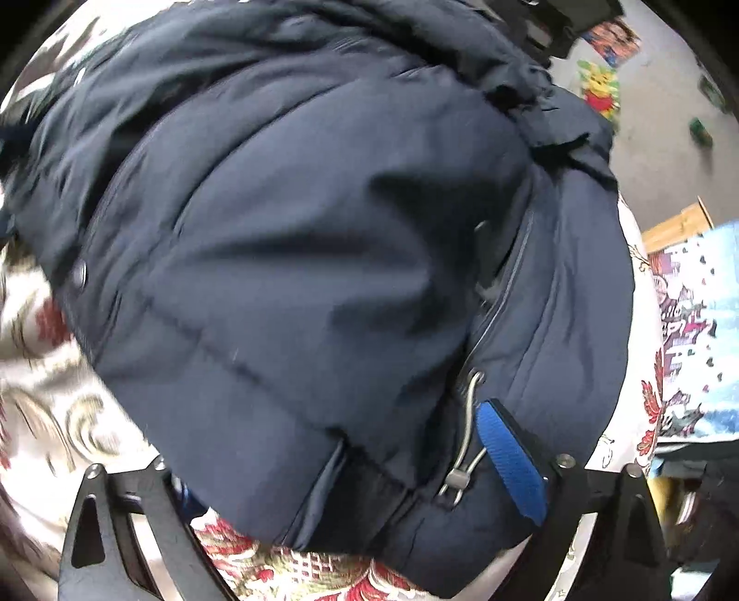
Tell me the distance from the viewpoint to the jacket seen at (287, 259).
about 8.3 cm
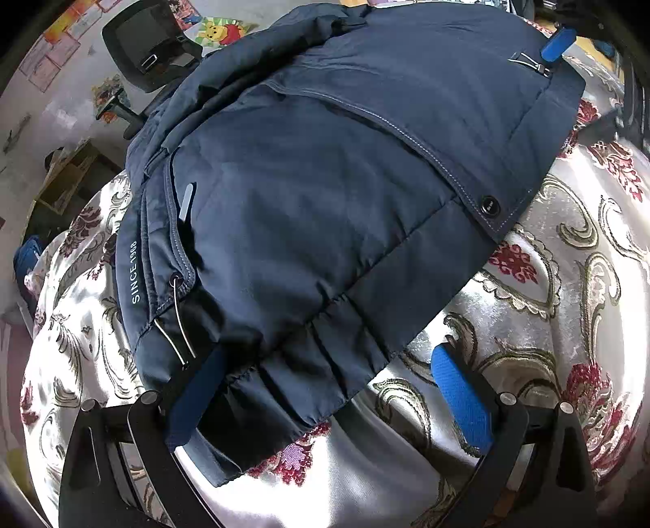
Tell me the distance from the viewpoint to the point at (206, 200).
about 11.7 cm
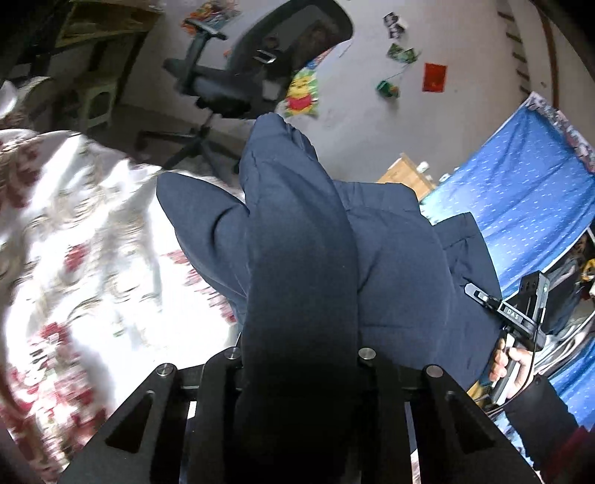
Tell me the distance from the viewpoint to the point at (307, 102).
about 146.8 cm
